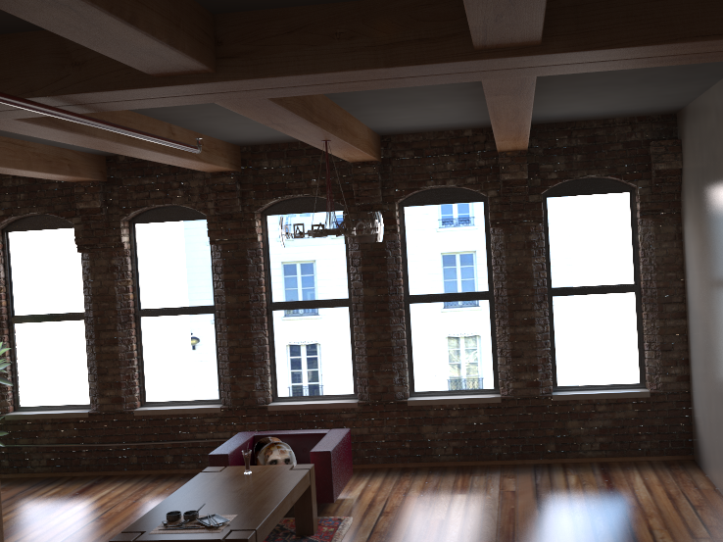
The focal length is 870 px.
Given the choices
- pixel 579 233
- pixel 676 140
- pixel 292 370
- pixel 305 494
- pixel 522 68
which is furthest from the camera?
pixel 292 370

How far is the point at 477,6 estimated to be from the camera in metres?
3.05

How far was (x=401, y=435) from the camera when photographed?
890cm

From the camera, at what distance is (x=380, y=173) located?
8.75 metres

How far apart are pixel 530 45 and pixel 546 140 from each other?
4885 mm

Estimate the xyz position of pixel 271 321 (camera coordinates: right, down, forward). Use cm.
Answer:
(-94, 54, 926)

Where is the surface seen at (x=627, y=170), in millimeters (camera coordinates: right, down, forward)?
(2603, -988, 8353)

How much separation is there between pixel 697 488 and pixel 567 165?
127 inches

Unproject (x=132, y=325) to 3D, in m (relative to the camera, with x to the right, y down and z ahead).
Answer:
(-2.44, 0.59, 9.46)

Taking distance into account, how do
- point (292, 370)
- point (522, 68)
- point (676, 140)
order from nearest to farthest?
point (522, 68) → point (676, 140) → point (292, 370)

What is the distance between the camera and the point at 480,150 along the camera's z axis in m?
8.60

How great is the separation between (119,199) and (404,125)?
10.6ft

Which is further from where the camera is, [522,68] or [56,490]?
[56,490]

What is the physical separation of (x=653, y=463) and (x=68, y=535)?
5.40 metres

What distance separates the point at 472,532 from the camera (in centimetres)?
678

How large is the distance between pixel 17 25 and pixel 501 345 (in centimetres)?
587

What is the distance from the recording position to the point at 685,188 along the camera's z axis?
26.4ft

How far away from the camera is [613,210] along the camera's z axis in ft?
28.3

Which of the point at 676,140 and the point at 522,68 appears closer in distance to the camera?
the point at 522,68

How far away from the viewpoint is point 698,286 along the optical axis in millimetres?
7683

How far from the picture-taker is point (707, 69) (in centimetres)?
596

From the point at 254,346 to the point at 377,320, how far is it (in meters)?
1.34
